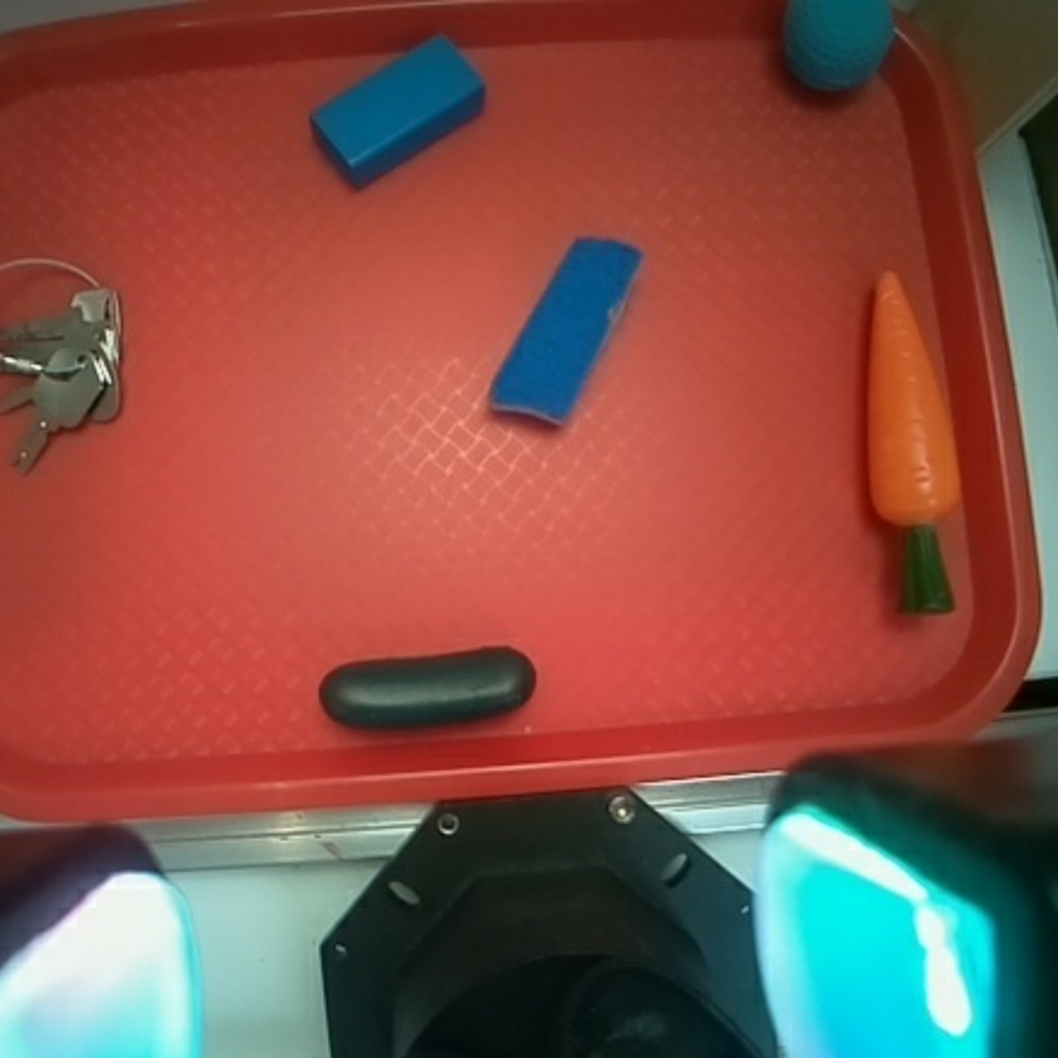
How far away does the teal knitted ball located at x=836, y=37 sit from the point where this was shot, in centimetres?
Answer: Somewhere near 27.7 cm.
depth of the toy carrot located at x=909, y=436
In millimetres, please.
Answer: Estimated at 275 mm.
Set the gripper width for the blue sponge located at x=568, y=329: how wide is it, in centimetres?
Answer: I'd say 2.9 cm.
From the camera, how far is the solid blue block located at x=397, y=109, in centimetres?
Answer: Close to 29.1 cm.
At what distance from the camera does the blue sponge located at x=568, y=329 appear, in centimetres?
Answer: Close to 28.4 cm.
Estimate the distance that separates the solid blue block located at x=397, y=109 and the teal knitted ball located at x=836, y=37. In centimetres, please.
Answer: It's about 16.5 cm.
